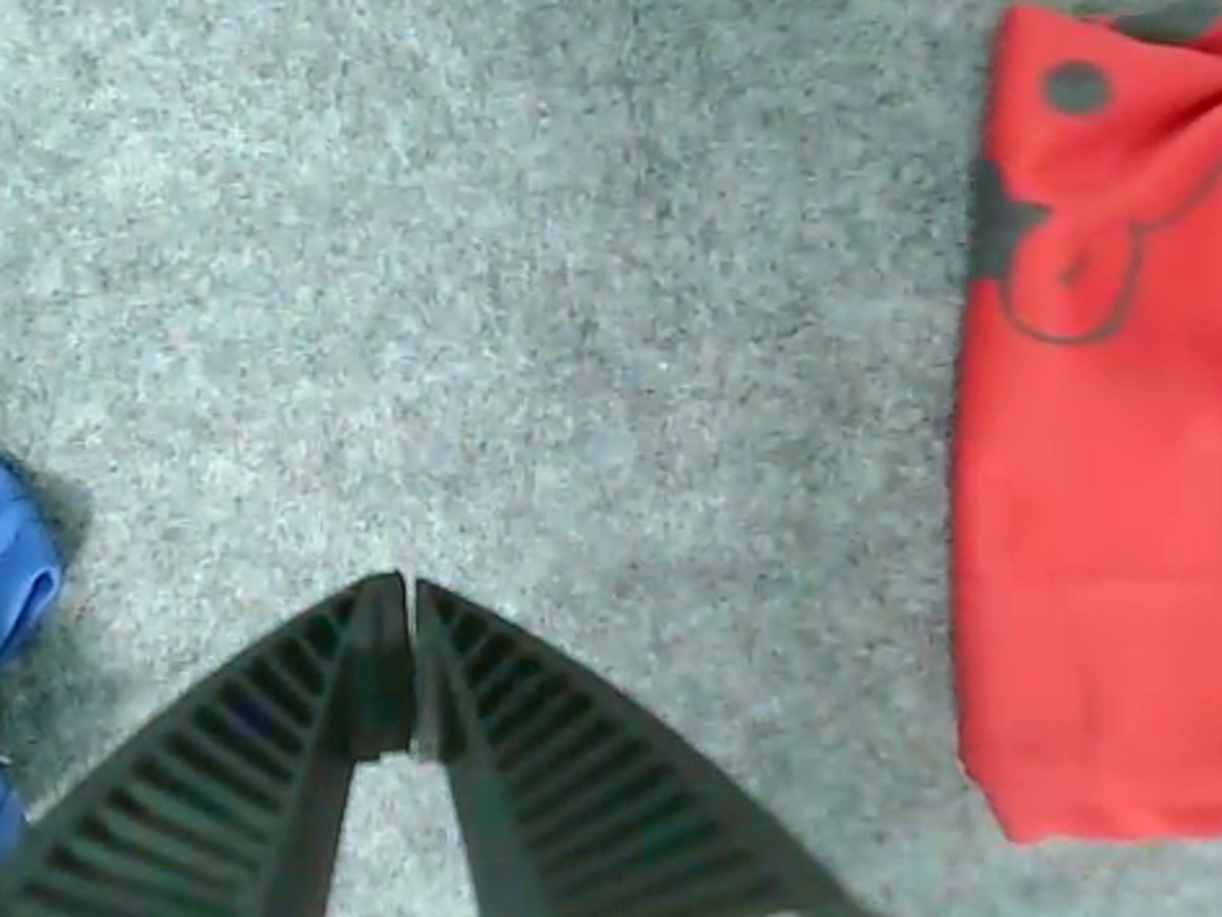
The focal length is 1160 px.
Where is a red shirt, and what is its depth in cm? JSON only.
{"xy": [1122, 489], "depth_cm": 21.1}
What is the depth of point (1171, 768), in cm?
21.9
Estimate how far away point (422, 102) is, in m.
0.215
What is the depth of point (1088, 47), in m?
0.198
